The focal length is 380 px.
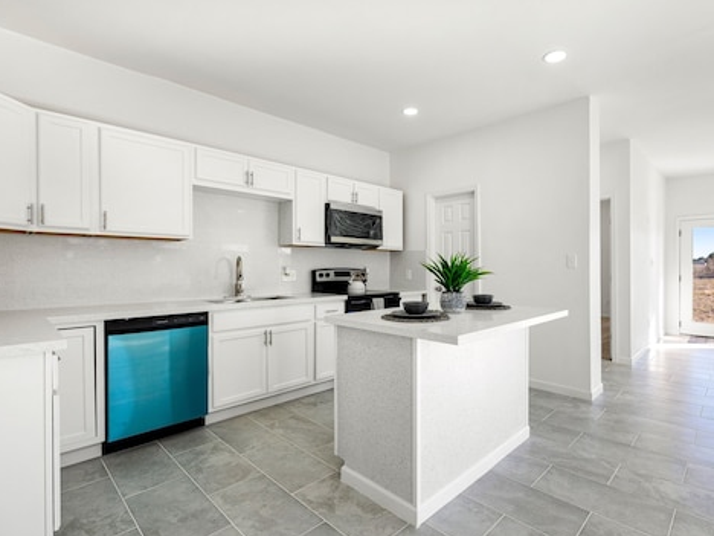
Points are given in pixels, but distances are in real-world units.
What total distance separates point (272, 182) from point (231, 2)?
5.10 feet

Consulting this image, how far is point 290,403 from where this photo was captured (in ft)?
11.5

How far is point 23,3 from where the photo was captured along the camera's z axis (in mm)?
2453

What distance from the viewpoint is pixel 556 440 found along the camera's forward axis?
2.54 m

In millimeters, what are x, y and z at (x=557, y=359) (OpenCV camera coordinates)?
(1943, 879, 3486)

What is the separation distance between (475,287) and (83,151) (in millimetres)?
3615

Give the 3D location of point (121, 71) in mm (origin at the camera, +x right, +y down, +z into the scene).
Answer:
(-1770, -1506, 3149)

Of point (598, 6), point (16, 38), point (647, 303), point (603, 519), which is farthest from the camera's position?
point (647, 303)

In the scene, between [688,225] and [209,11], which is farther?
[688,225]

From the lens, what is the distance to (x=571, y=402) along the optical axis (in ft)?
10.6

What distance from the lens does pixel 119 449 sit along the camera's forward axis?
272cm

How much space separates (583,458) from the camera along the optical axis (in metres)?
2.27

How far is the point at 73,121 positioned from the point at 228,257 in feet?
4.78

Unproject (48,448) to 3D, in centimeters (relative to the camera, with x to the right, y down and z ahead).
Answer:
(-121, 72, 167)

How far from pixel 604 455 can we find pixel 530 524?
958mm

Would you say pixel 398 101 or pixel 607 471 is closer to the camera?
pixel 607 471

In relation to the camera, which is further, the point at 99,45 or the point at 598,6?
the point at 99,45

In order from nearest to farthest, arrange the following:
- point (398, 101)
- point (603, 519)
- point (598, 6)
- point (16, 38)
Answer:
point (603, 519) < point (598, 6) < point (16, 38) < point (398, 101)

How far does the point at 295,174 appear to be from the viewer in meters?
3.83

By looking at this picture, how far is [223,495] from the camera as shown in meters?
2.14

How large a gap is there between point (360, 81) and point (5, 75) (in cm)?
238

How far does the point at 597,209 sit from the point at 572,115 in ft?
2.94

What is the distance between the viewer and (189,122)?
11.4 ft
